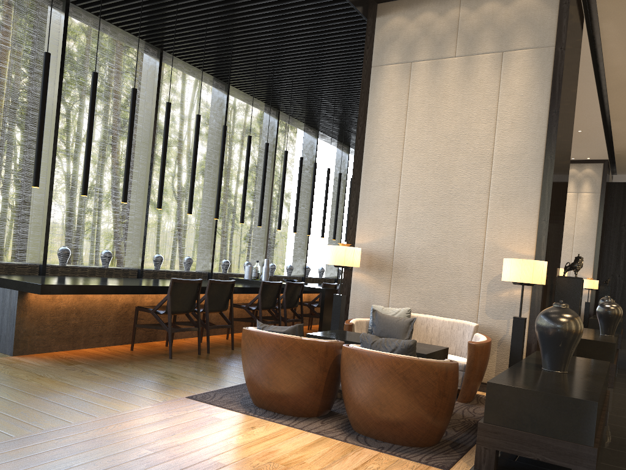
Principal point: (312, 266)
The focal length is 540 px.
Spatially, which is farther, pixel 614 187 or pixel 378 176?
pixel 614 187

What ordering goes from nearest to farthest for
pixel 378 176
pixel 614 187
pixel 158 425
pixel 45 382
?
pixel 158 425 → pixel 45 382 → pixel 378 176 → pixel 614 187

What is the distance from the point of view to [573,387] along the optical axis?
3230 mm

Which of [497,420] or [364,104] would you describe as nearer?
[497,420]

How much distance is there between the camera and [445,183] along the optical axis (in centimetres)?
564

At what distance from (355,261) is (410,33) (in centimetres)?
257

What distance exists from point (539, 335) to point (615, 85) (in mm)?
6798

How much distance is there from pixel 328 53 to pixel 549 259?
4034 millimetres

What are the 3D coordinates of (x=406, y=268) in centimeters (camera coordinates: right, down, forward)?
(100, 2, 582)

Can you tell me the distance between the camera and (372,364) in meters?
3.35

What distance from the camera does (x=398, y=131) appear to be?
5931mm

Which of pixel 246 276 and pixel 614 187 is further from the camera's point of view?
pixel 614 187

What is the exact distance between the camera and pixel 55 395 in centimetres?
389

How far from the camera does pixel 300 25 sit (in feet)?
21.6

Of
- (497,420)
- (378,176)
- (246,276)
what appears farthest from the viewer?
(246,276)

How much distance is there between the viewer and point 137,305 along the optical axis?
6198 mm

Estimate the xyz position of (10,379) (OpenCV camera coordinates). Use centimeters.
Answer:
(-235, 87, 420)

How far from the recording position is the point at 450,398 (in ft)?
11.2

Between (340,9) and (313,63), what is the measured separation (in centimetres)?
164

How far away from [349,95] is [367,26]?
2.85 m

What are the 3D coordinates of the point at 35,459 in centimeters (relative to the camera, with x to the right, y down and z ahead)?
(-140, 97, 272)

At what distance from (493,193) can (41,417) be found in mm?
4365

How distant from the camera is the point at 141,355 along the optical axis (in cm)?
559
